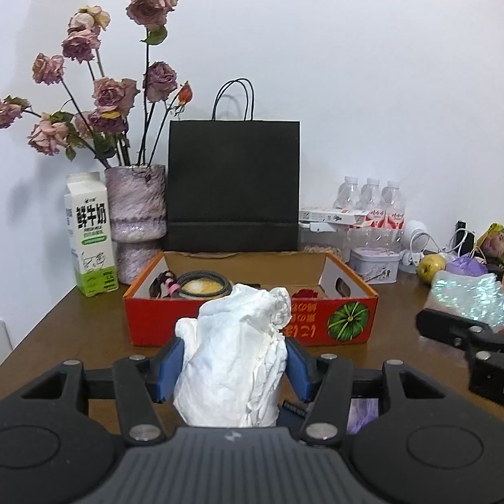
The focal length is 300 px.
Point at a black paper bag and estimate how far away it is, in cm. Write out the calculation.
Pixel: (232, 187)
Edge pixels: (167, 185), (298, 187)
Span in pixels = sqrt((298 - 167)^2 + (187 - 185)^2) = 131 px
Real span ≈ 25.0 cm
Depth = focal length * real span / span in pixels = 300 * 25.0 / 131 = 57.3 cm
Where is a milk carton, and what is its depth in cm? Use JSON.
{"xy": [86, 198], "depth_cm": 49.0}
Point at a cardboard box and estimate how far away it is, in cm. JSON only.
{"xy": [333, 318], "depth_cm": 36.6}
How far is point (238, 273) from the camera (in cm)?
58.3
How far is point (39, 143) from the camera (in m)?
0.380
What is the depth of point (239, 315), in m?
0.141
